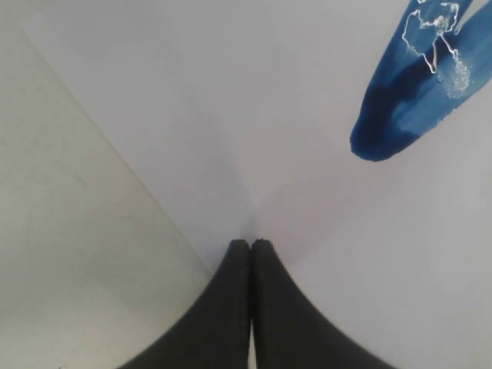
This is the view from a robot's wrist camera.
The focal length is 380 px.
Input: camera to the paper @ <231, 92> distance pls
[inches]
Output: 4.8 inches
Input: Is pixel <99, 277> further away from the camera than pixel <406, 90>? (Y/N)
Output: N
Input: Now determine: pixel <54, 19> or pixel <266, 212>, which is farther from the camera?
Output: pixel <266, 212>
